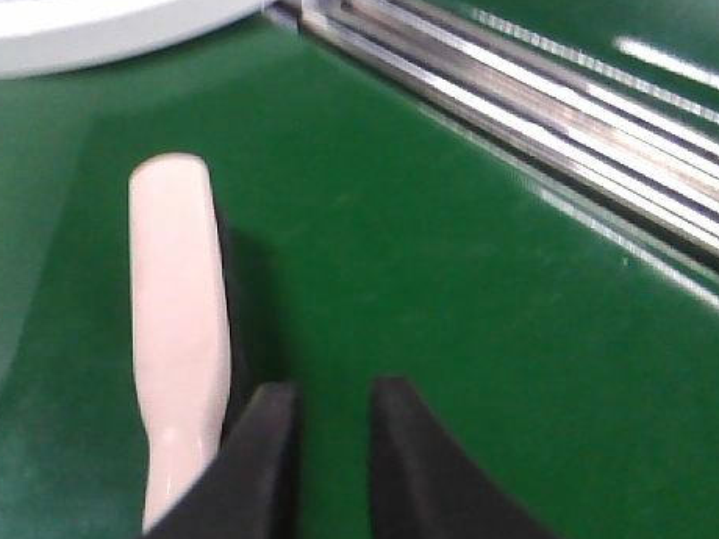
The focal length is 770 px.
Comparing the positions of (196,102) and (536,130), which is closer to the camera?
(536,130)

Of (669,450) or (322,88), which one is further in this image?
(322,88)

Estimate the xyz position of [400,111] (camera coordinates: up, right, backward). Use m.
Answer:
(0.095, 0.025, -0.462)

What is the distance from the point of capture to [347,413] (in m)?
0.334

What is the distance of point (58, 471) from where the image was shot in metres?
0.324

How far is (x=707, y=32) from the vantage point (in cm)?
49.9

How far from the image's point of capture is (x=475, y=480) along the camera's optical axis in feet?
0.288

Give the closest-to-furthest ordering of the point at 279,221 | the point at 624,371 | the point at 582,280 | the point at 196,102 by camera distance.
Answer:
the point at 624,371 → the point at 582,280 → the point at 279,221 → the point at 196,102

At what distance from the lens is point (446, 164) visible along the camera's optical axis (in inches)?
16.93

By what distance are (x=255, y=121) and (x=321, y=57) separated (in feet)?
0.242

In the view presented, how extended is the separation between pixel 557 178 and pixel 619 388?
5.14 inches

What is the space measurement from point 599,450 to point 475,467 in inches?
9.69

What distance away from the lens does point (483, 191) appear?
1.363 ft

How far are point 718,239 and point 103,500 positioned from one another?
30.6cm

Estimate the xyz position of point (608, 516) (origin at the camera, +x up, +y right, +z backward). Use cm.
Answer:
(-9.3, 9.4, -30.1)

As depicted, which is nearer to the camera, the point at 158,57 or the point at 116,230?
the point at 116,230

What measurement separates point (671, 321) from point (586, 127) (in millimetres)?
136

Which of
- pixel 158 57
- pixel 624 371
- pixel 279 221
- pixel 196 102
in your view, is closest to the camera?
pixel 624 371

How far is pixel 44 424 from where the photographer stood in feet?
1.110

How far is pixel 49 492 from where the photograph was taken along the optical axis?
1.042 feet

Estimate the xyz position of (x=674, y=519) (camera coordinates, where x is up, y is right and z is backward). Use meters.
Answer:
(-0.094, 0.118, -0.300)

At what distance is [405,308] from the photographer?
36.8 centimetres

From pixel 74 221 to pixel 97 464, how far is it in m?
0.149
